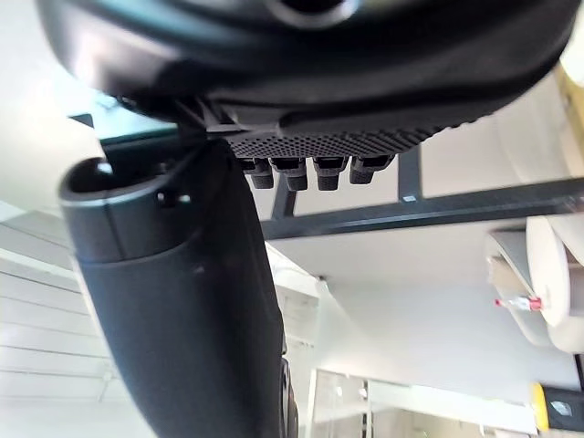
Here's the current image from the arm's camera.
### Determine whether pixel [567, 293] or pixel [218, 67] is closer to the camera. Answer in JSON.
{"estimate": "pixel [218, 67]"}

### Pixel [411, 52] and pixel [276, 404]: which is further from the camera? Answer in JSON.
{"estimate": "pixel [276, 404]"}

### Compute the depth of pixel [265, 422] in camera coordinates. Use cm. Answer in JSON.
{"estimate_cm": 6.8}

### Does pixel [225, 391] lie beyond 2.7 cm of the camera? Answer in JSON.
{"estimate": true}

### I want to know how far pixel [372, 90] is from the camera. Use cm. Answer in JSON.
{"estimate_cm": 4.8}

### Kindly provide the distance between pixel [218, 67] and pixel [411, 52]. Use cm. Answer in JSON.
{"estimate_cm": 3.0}

